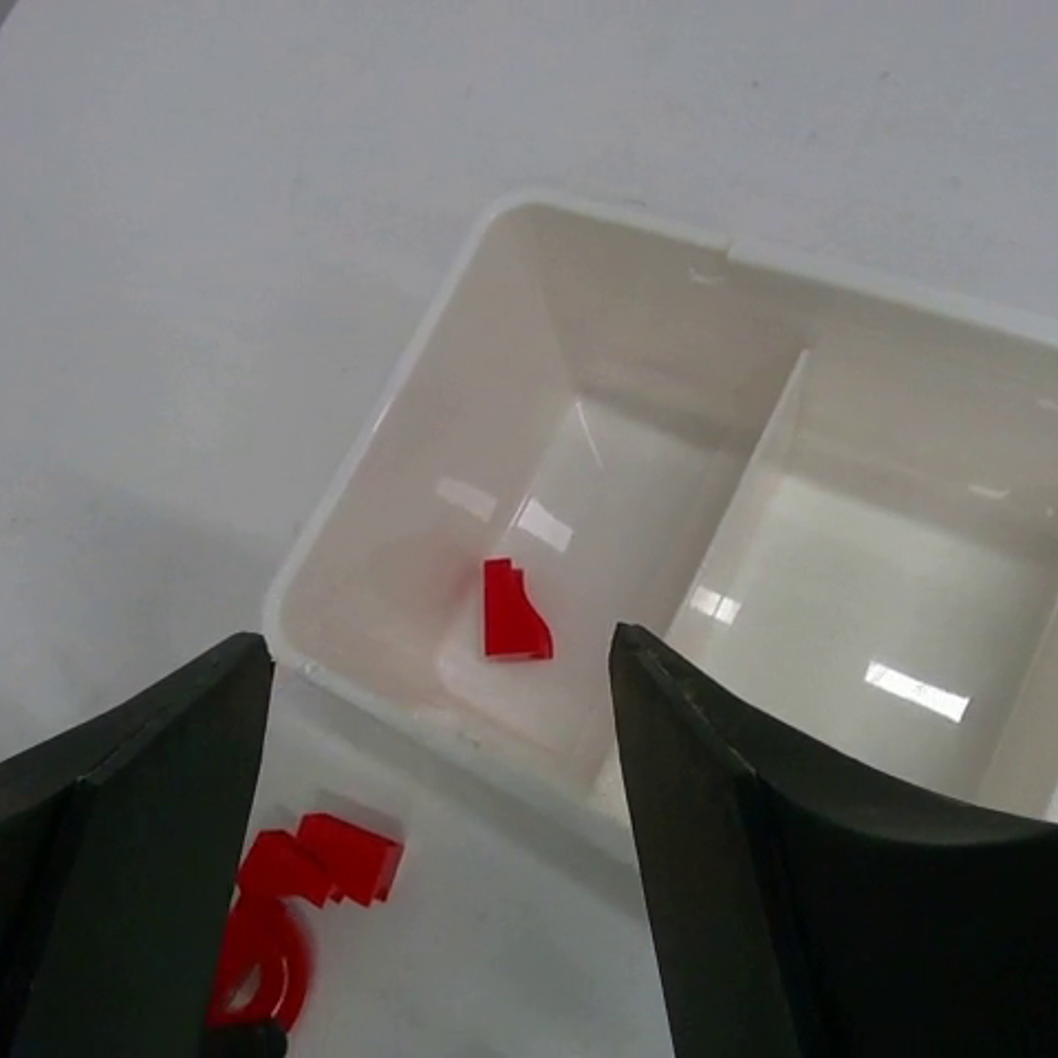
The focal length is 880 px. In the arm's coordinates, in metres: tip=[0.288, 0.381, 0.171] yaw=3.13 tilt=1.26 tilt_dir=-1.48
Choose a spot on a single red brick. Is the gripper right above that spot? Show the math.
Single red brick: at (516, 611)
Going straight down, the gripper lands at: (586, 751)
Gap right in the image ~ -0.016 m
Gap up in the image ~ 0.043 m
Image right, in the arm's axes = (cos(yaw), sin(yaw)) = (cos(3.13), sin(3.13)) = (-1.000, 0.012)
Image up, in the arm's axes = (-sin(yaw), cos(yaw)) = (-0.012, -1.000)
Move = gap right * image right + gap up * image up = -0.016 * (-1.000, 0.012) + 0.043 * (-0.012, -1.000) = (0.015, -0.043) m
Goal = tip + move = (0.288, 0.381) + (0.015, -0.043) = (0.303, 0.338) m
Length of the move = sqrt(0.015**2 + (-0.043)**2) = 0.046 m
Lined up (within 0.02 m)? 0.046 >= 0.02, so no
